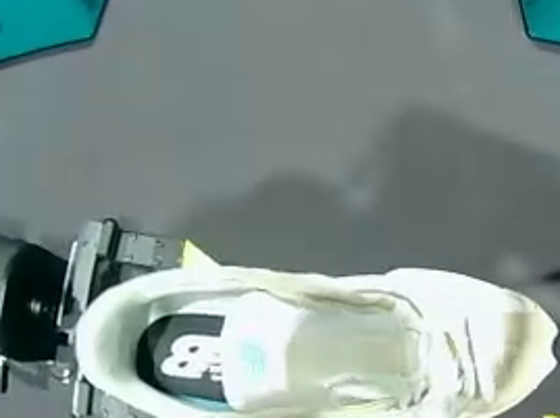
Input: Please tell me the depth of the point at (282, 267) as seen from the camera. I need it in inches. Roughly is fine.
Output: 12 in
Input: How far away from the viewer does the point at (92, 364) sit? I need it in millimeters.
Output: 206 mm
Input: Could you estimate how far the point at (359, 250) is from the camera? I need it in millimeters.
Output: 307 mm
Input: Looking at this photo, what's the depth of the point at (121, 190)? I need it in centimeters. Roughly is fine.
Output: 34 cm
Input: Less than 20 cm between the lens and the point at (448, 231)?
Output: no
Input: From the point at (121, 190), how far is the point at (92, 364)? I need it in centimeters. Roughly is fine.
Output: 16 cm
